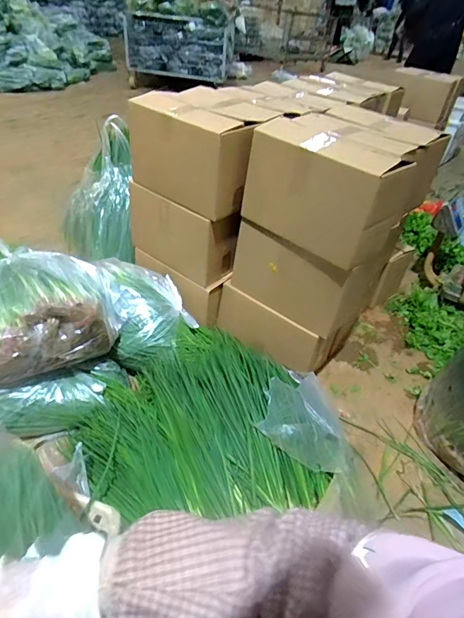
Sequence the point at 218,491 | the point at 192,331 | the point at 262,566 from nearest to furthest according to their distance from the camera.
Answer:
the point at 262,566 → the point at 218,491 → the point at 192,331

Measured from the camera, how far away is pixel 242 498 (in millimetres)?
772

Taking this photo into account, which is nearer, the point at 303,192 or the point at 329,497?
the point at 329,497

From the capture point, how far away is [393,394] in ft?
4.146

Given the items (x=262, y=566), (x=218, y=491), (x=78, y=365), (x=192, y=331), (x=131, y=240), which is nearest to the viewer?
(x=262, y=566)

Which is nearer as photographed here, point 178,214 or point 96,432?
point 96,432

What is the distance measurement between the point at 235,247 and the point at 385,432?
0.689m

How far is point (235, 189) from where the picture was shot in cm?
104.5

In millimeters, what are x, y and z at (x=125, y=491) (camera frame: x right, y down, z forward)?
(-206, 355, 774)

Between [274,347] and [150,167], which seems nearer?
[150,167]

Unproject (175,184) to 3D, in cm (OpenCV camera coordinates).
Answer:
(-15.5, -34.1, 109.0)

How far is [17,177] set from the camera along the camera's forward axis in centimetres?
229.6

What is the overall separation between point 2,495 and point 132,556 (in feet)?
0.932

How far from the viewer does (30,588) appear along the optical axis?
0.260 metres

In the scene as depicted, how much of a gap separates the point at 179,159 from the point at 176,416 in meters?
0.636

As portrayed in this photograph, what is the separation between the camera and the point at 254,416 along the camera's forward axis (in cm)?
87.3

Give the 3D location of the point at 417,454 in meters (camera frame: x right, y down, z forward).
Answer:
(0.512, 0.401, 1.101)

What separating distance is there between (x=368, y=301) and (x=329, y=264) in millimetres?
617

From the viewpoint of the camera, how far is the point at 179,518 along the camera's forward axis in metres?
0.312

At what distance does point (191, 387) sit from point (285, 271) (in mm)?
418

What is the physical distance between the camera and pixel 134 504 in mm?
761

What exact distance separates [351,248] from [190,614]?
31.62 inches

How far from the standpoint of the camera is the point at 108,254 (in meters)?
1.371
